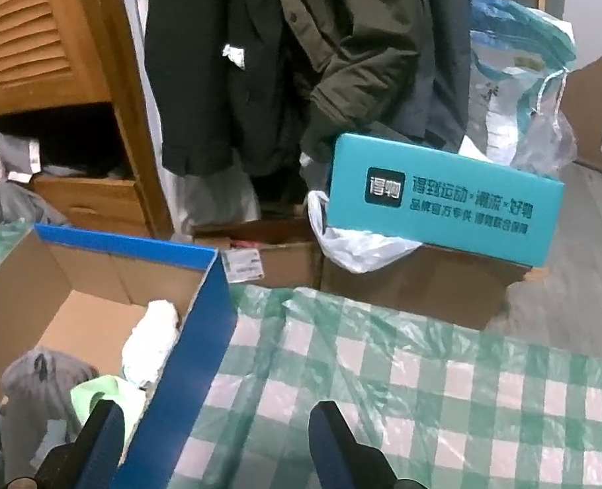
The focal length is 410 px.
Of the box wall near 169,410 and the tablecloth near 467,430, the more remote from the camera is the tablecloth.
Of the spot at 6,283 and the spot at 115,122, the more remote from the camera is the spot at 115,122.
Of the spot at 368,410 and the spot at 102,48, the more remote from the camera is the spot at 102,48.
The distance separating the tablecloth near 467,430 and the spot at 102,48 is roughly 81 centimetres.
